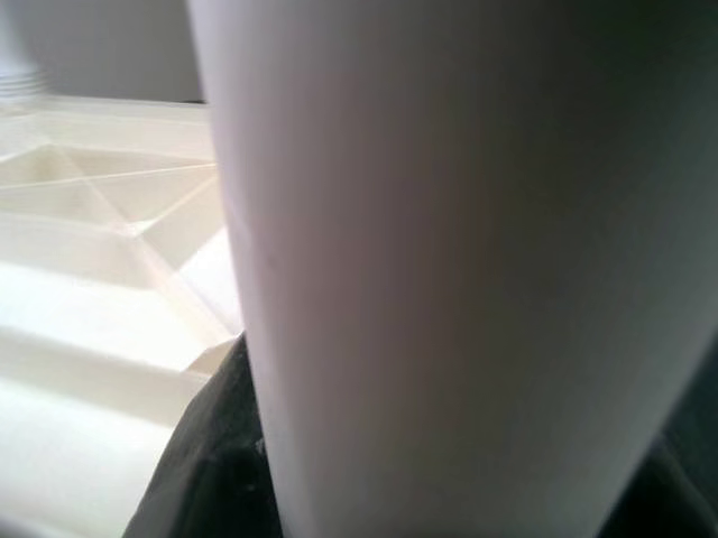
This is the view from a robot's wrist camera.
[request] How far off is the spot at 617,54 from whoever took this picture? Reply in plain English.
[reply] Looks like 4.2 centimetres.
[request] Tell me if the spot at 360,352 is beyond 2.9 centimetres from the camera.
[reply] yes
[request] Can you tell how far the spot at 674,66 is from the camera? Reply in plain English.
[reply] I'd estimate 4.3 centimetres.
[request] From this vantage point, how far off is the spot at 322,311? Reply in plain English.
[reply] Depth: 6.0 centimetres.
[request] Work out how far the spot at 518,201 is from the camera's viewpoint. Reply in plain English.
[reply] It's roughly 4.9 centimetres from the lens.
